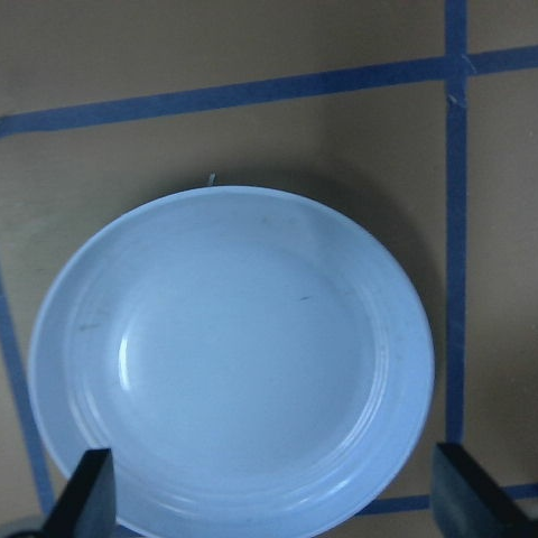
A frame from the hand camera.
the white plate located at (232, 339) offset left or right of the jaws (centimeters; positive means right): -1.2
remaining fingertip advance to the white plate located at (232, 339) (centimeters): 11.4
